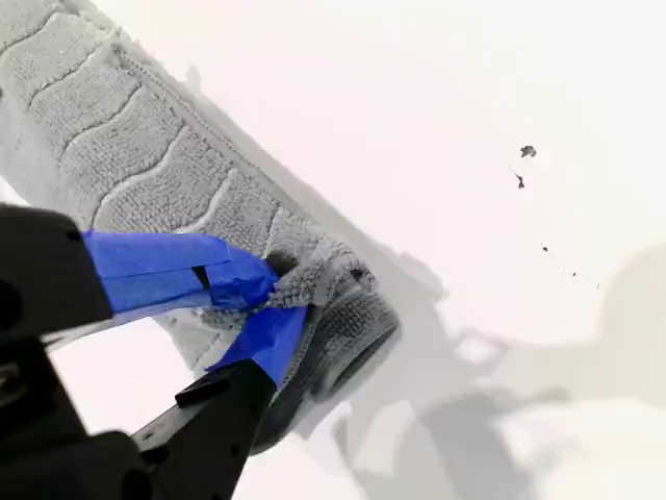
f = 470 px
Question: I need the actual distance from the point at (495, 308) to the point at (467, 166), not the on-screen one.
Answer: ~5 cm

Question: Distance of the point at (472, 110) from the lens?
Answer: ~14 cm

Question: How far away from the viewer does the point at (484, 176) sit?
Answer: ~15 cm

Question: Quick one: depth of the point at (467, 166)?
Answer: ~15 cm

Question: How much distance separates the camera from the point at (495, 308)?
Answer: ~15 cm

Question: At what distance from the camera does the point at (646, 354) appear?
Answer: ~13 cm

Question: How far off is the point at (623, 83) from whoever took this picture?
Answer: ~13 cm

